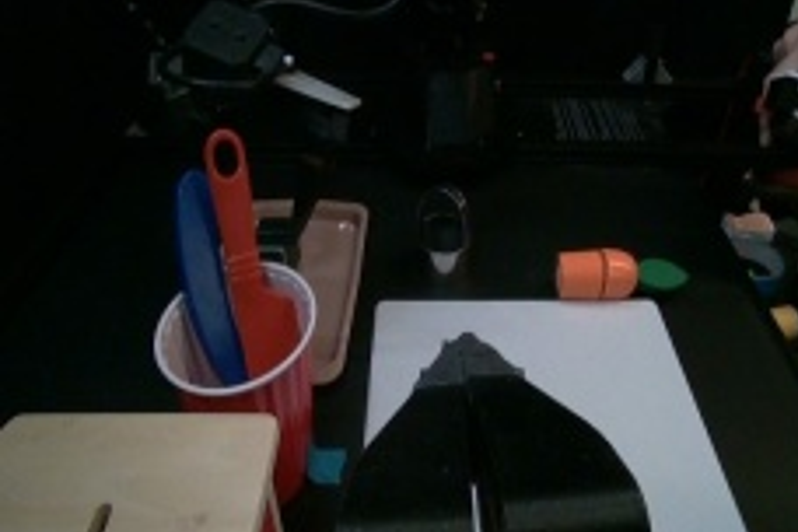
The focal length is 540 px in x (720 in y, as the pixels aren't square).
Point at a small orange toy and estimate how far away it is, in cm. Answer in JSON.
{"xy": [603, 274], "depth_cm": 47.7}
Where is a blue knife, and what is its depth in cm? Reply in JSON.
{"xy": [204, 267], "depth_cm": 32.5}
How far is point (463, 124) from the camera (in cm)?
61.3
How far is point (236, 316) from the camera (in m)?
0.333
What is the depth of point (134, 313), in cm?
47.8
